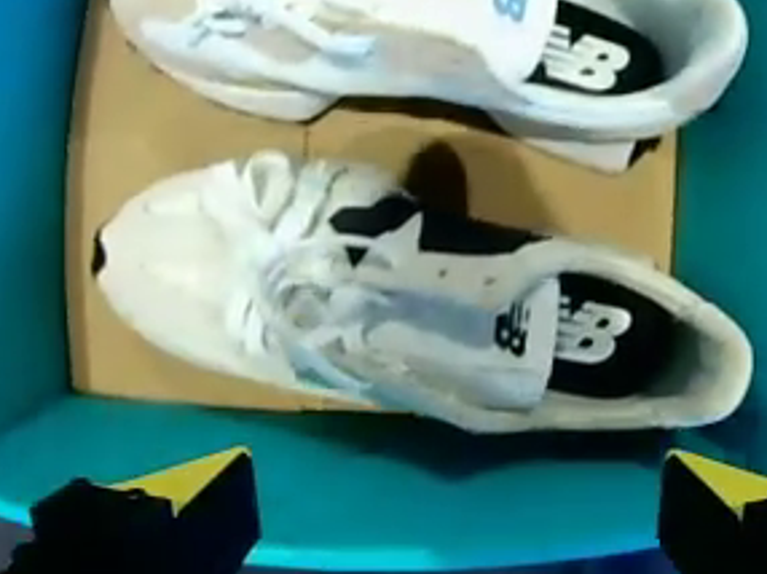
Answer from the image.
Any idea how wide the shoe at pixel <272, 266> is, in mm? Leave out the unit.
76
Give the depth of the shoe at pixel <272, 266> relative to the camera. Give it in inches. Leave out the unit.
7.8
